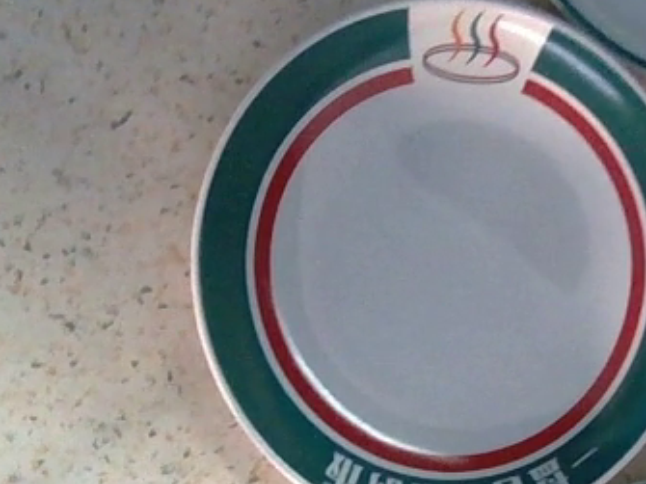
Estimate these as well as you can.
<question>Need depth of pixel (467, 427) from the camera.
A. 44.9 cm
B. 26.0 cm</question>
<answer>B. 26.0 cm</answer>
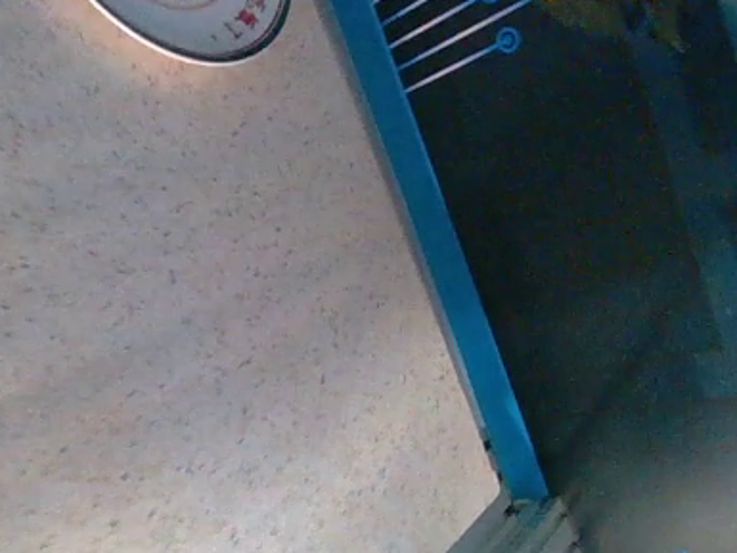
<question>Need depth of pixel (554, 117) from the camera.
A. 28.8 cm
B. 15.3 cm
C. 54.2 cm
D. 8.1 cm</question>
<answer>C. 54.2 cm</answer>
